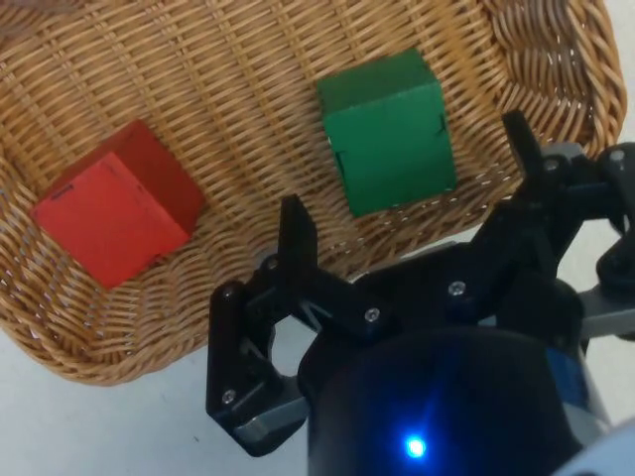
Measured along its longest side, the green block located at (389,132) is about 7.0 cm.
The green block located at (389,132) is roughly 4.8 cm across.
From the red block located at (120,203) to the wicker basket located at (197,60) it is 8.0 cm.
